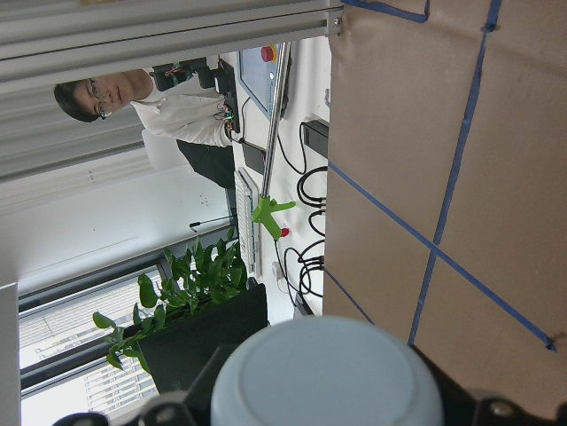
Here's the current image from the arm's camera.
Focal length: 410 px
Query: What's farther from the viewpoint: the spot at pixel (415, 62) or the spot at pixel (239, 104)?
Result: I think the spot at pixel (239, 104).
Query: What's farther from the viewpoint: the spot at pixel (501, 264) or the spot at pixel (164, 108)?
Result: I think the spot at pixel (164, 108).
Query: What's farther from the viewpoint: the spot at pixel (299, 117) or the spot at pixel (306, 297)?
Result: I think the spot at pixel (306, 297).
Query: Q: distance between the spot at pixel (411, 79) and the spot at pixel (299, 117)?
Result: Roughly 0.430 metres.
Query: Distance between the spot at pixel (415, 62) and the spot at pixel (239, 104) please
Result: Estimated: 0.785 metres.
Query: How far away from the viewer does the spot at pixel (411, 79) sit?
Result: 0.452 metres or so.
